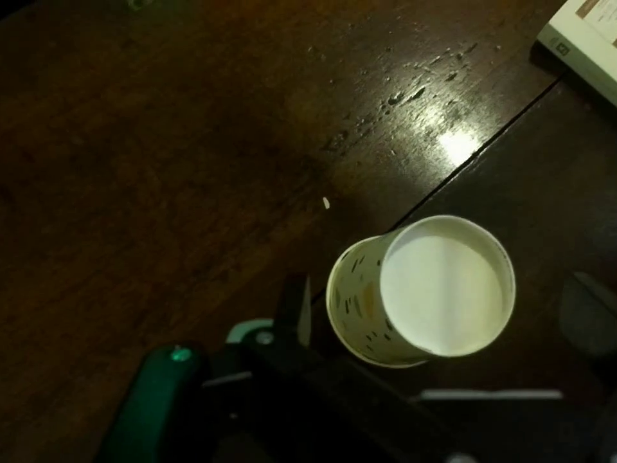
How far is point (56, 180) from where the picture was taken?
0.335 m.

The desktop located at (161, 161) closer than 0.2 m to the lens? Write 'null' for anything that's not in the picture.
No.

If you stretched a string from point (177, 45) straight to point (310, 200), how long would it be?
0.161 m.

